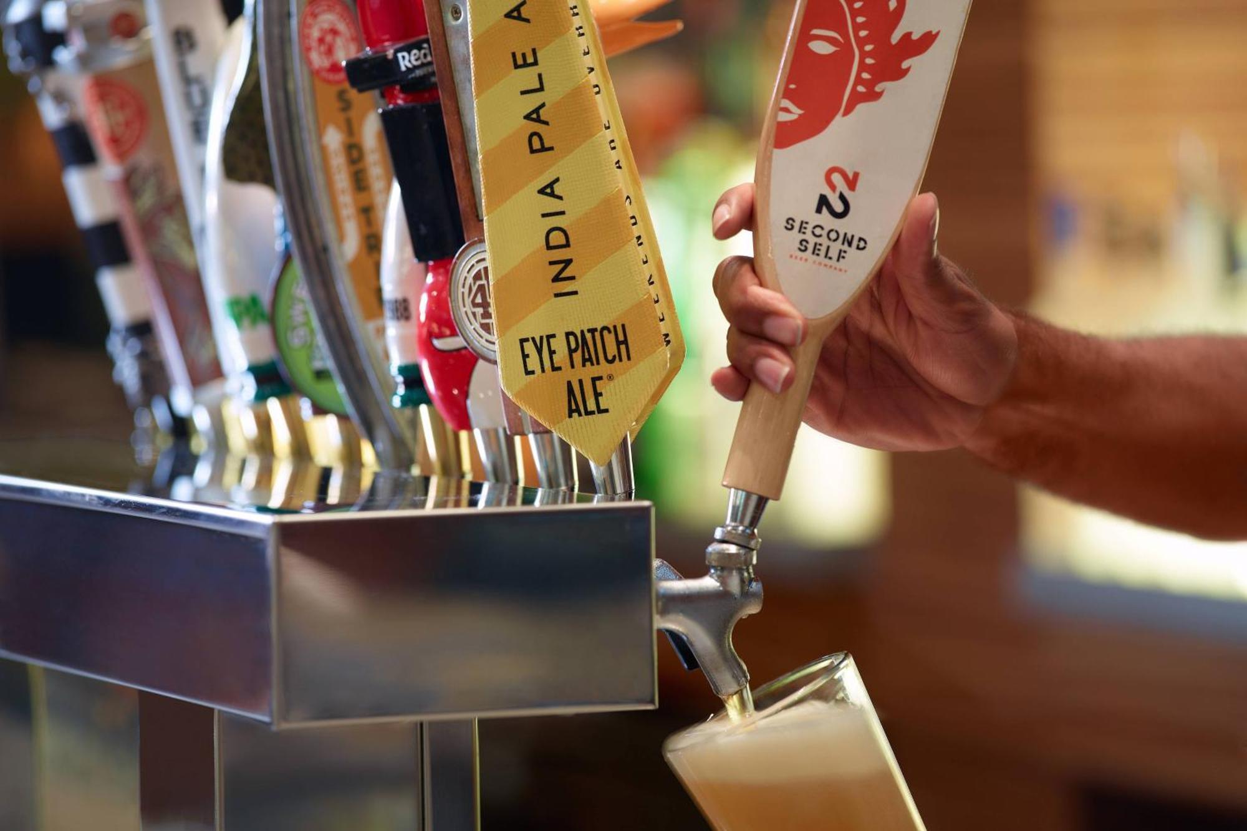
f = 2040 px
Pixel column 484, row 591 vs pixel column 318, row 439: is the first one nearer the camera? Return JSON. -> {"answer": true}
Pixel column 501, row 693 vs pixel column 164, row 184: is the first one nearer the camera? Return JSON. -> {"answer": true}
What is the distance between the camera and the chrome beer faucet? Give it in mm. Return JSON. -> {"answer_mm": 844}
